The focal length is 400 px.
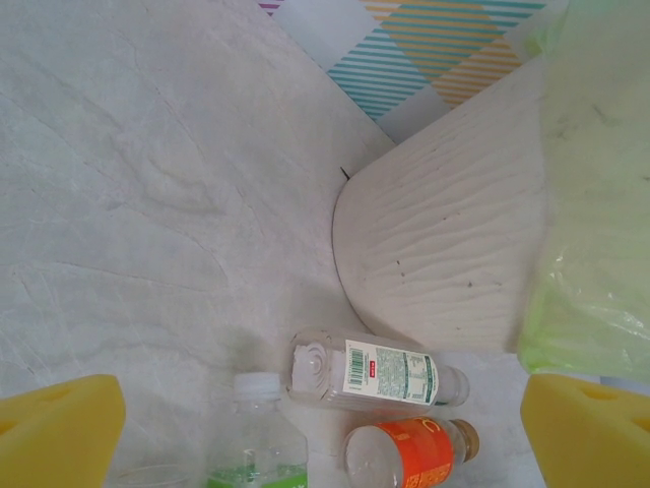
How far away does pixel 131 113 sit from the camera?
0.305 meters

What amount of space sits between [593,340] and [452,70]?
0.318 meters

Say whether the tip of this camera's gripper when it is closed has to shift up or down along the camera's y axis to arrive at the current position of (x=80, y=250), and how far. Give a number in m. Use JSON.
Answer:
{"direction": "up", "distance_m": 0.032}

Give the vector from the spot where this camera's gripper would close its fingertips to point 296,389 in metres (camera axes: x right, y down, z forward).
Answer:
(-0.019, 0.081, 0.227)

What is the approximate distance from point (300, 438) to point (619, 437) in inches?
9.24

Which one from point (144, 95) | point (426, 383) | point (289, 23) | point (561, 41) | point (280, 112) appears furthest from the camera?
point (289, 23)

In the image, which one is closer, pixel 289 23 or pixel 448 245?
pixel 448 245

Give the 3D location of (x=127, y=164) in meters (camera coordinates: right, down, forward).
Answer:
(-0.142, -0.060, 0.293)

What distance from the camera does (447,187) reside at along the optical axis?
0.293 m

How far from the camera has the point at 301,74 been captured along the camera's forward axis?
43.8 cm

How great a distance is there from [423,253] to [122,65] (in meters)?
0.278

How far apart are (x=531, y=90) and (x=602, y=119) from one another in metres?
0.060

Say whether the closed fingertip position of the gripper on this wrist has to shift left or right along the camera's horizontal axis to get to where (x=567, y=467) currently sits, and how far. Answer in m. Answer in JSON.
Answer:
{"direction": "right", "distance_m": 0.048}

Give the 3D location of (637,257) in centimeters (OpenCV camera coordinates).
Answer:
(16.3, 0.6, 20.3)

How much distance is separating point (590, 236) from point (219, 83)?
12.48 inches

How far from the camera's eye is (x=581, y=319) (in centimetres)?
23.6

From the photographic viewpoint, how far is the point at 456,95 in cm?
45.9

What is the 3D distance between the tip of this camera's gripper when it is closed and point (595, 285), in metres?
0.200

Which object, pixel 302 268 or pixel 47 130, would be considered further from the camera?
pixel 302 268

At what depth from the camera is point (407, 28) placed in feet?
1.361

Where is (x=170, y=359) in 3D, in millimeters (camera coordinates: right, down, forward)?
(-104, 80, 277)

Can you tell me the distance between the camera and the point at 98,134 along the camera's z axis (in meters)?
0.285

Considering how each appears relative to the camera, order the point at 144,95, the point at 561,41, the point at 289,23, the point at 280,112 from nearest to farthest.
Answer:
the point at 561,41, the point at 144,95, the point at 280,112, the point at 289,23

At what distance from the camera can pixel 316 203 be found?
40.3 centimetres

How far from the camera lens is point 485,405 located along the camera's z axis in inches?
19.66

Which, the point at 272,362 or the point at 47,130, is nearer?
the point at 47,130
